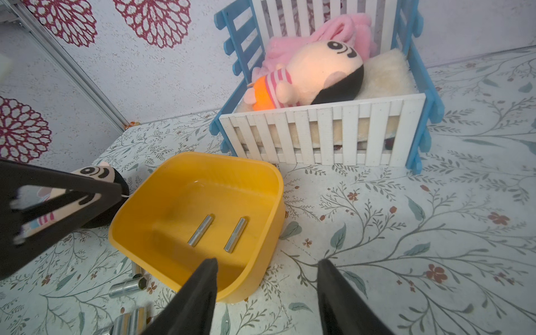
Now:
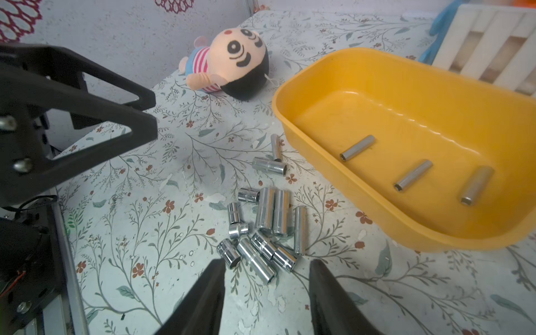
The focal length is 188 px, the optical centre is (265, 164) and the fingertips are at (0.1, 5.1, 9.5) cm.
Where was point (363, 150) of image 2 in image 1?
[206, 229]
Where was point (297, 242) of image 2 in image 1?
out of view
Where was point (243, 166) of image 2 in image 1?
[105, 300]
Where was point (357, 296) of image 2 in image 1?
out of view
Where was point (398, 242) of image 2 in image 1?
[232, 301]
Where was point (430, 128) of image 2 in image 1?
[245, 189]
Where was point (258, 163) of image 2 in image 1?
[115, 291]
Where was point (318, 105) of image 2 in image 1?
[173, 203]
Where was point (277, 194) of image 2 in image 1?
[132, 316]
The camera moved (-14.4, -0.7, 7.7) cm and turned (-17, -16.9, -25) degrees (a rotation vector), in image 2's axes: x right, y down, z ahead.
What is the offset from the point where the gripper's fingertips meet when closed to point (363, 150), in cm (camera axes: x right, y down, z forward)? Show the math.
In image 1: (206, 229)
Lens distortion: small
Without the rotation = (206, 229) rotated by (17, 16.9, 25) degrees = (255, 154)
Shift in x = 255 - 363 = -108 px
Pixels from centre = 255 - 265 = -10 px
Depth = (focal length * move right - pixels from centre * move ahead) / shift = (188 * (-14.4) - (-10) * 7.7) / (-108) = (-2707.2 - (-77)) / (-108) = -2630.2 / (-108) = 24.4 cm
Right of the camera = (x - centre x) * depth / focal length = (363 - 265) * 24.4 / 188 = 12.7 cm
Down from the camera = (y - centre y) * depth / focal length = (150 - 164) * 24.4 / 188 = -1.8 cm
Offset = (right, down, depth) - fingertips = (12.7, -1.8, 24.4) - (0.1, 5.1, 9.5) = (12.6, -6.9, 14.9) cm
If I closed now, would that point be between the fingertips? no
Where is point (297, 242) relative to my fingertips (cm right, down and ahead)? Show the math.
In image 1: out of view, so can't triangulate
Depth: about 20.0 cm
Right of the camera: about 3.4 cm
Down from the camera: about 7.8 cm
Offset = (right, down, depth) - fingertips = (3.4, 7.8, 20.0) - (0.1, 5.1, 9.5) = (3.3, 2.7, 10.5) cm
If I closed now, would that point be between the fingertips? no
